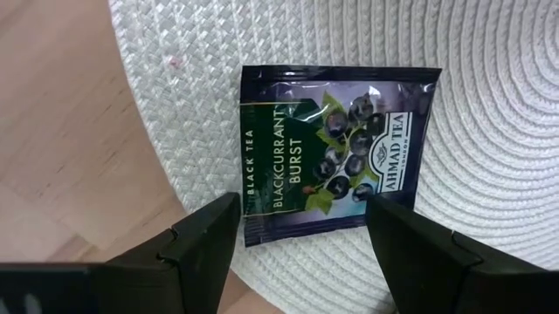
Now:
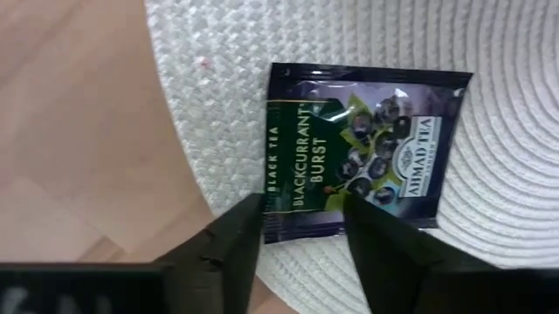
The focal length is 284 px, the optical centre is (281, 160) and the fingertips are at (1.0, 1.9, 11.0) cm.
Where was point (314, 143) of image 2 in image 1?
[291, 144]
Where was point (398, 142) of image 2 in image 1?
[373, 139]
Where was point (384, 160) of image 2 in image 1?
[360, 157]
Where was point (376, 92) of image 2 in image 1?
[349, 90]
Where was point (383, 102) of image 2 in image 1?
[356, 100]
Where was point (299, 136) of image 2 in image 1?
[275, 138]
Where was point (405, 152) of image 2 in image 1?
[380, 148]
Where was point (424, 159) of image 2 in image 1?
[399, 154]
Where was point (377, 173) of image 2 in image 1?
[354, 170]
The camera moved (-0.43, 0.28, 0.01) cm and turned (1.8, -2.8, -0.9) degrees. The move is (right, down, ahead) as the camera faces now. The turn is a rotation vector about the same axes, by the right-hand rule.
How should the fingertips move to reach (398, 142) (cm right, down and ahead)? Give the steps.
Same point in image 1: (373, 139)
Lens distortion: small
Without the rotation = (373, 139) rotated by (-1.8, 2.8, 0.9) degrees = (389, 149)
Parallax in x = 389 - 398 = -9 px, too small to triangulate
Depth: about 10.6 cm
Right of the camera = (x - centre x) * depth / focal length = (398 - 281) * 10.6 / 284 = 4.4 cm
Down from the camera = (y - centre y) * depth / focal length = (142 - 160) * 10.6 / 284 = -0.7 cm
From the fingertips = (right, down, depth) - fingertips = (4.4, -0.7, 10.6) - (1.0, 1.9, 11.0) = (3.4, -2.6, -0.4) cm
Would closing now pinch that exact spot? no
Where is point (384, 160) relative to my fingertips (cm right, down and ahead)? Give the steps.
Same point in image 1: (360, 157)
Lens distortion: small
Without the rotation = (360, 157) rotated by (-1.8, 2.8, 0.9) degrees = (375, 167)
Parallax in x = 375 - 384 = -9 px, too small to triangulate
Depth: about 10.7 cm
Right of the camera = (x - centre x) * depth / focal length = (384 - 281) * 10.7 / 284 = 3.9 cm
Down from the camera = (y - centre y) * depth / focal length = (160 - 160) * 10.7 / 284 = 0.0 cm
From the fingertips = (right, down, depth) - fingertips = (3.9, 0.0, 10.7) - (1.0, 1.9, 11.0) = (2.9, -1.9, -0.3) cm
Would closing now pinch that exact spot? no
